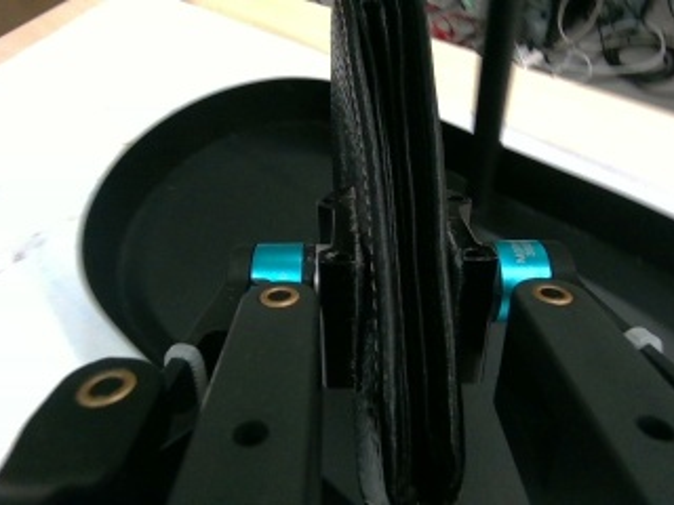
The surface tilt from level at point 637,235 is 72°.
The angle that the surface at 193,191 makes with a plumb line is 87°.
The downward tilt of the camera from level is 55°.
